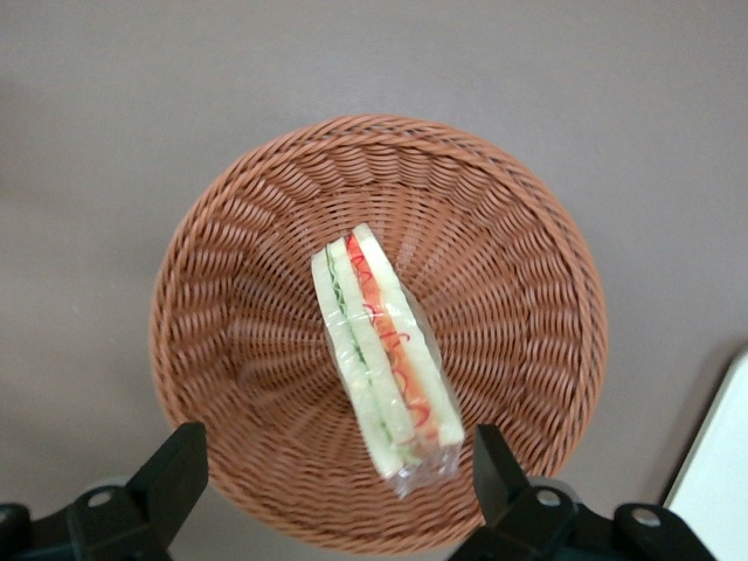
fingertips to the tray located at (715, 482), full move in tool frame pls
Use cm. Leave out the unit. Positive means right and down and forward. 28.3, 13.5, 17.5
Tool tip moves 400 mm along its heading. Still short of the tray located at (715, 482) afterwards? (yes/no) no
